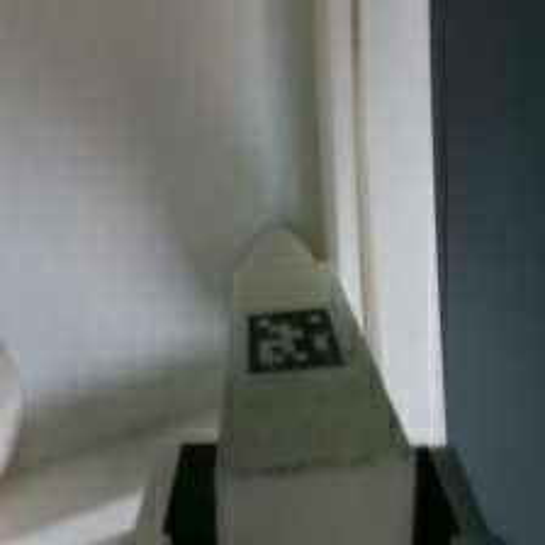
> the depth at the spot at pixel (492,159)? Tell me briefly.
6.0 in, roughly.
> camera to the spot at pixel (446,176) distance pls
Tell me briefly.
The depth is 5.9 in.
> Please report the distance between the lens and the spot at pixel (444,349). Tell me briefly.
Estimated at 6.4 in.
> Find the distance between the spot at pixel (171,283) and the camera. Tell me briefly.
About 5.6 in.
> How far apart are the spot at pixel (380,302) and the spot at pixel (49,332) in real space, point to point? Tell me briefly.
4.7 in
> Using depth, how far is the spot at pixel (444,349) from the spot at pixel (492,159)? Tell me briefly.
Looks like 1.8 in.
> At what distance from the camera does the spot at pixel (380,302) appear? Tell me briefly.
Depth: 4.9 in.
